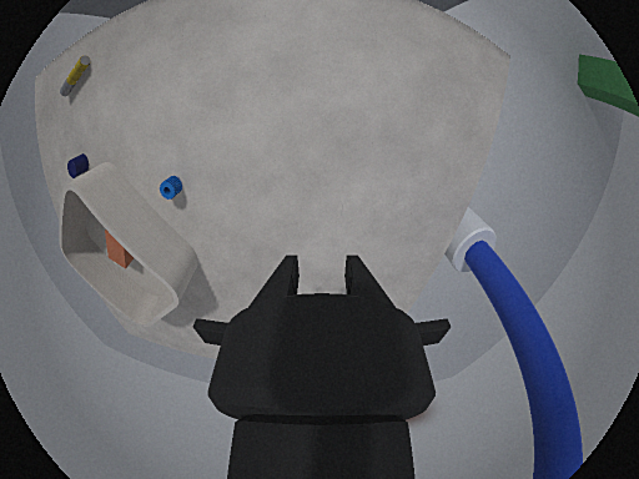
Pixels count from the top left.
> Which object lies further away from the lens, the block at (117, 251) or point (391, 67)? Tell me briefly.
The block at (117, 251) lies farther out.
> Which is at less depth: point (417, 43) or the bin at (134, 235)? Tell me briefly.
Point (417, 43) is the nearer one.
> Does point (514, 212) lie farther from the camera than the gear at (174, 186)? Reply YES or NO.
YES.
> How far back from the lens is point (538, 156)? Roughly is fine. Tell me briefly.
I'd estimate 944 mm.
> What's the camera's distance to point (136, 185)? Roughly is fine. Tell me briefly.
211 mm.
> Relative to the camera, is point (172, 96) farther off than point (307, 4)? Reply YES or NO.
YES.
